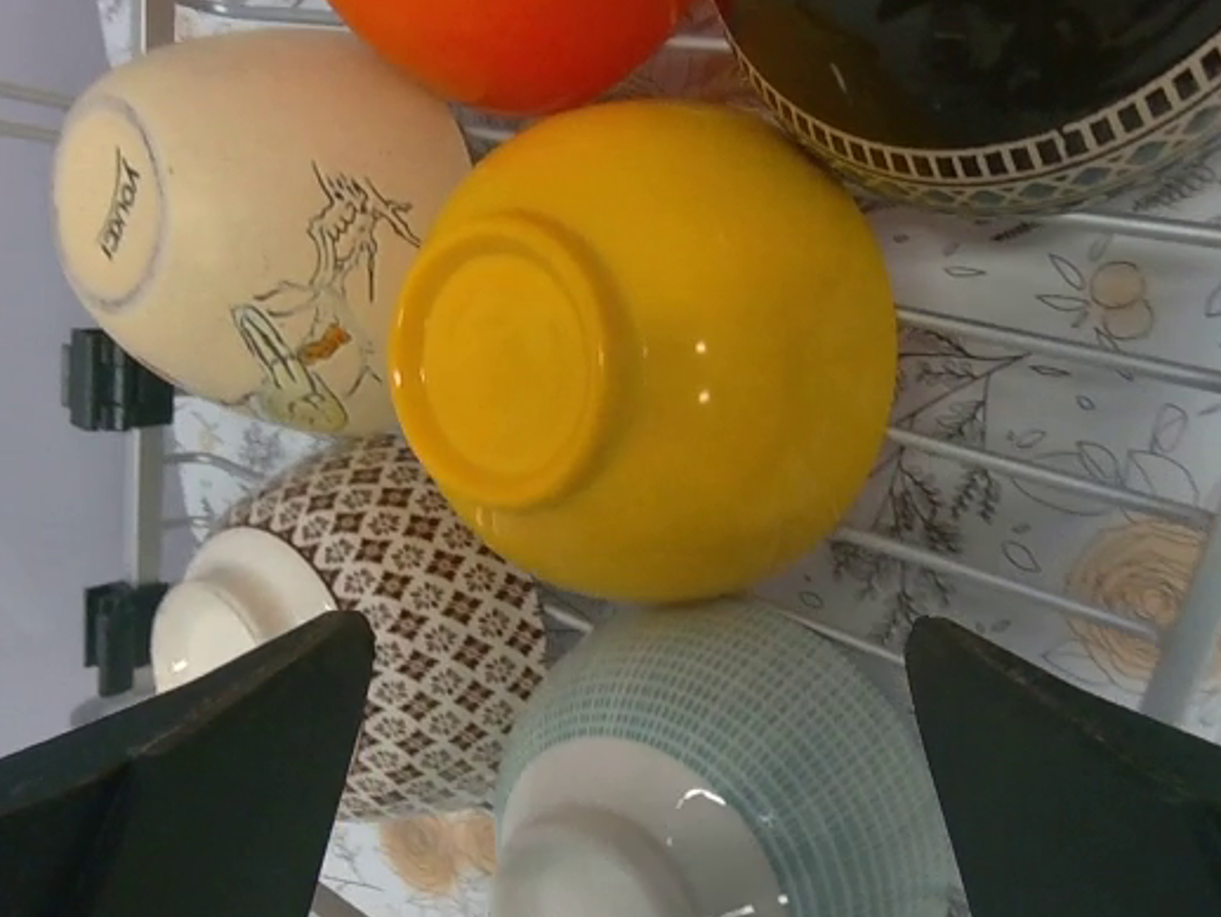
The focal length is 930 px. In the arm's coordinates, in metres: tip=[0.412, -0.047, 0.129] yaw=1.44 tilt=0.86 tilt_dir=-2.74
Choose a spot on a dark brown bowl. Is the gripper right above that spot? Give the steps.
Dark brown bowl: at (972, 81)
Going straight down, the gripper lands at: (754, 581)
Offset right in the picture ≈ 0.043 m
Offset up in the picture ≈ 0.083 m
Picture right, in the arm's axes = (cos(yaw), sin(yaw)) = (cos(1.44), sin(1.44)) = (0.130, 0.991)
Picture up, in the arm's axes = (-sin(yaw), cos(yaw)) = (-0.991, 0.130)
Move = offset right * picture right + offset up * picture up = 0.043 * (0.130, 0.991) + 0.083 * (-0.991, 0.130) = (-0.077, 0.053) m
Goal = tip + move = (0.412, -0.047) + (-0.077, 0.053) = (0.335, 0.006) m
Distance to move = sqrt((-0.077)^2 + 0.053^2) = 0.093 m
Lined up (within 0.02 m)? 0.093 >= 0.02, so no
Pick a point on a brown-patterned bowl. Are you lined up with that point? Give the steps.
Brown-patterned bowl: at (352, 529)
Going straight down, the gripper lands at: (754, 581)
Offset right in the picture ≈ -0.102 m
Offset up in the picture ≈ 0.003 m
Picture right, in the arm's axes = (cos(yaw), sin(yaw)) = (cos(1.44), sin(1.44)) = (0.130, 0.991)
Picture up, in the arm's axes = (-sin(yaw), cos(yaw)) = (-0.991, 0.130)
Move = offset right * picture right + offset up * picture up = -0.102 * (0.130, 0.991) + 0.003 * (-0.991, 0.130) = (-0.016, -0.101) m
Goal = tip + move = (0.412, -0.047) + (-0.016, -0.101) = (0.396, -0.148) m
Distance to move = sqrt((-0.016)^2 + (-0.101)^2) = 0.102 m
Lined up (within 0.02 m)? 0.102 >= 0.02, so no
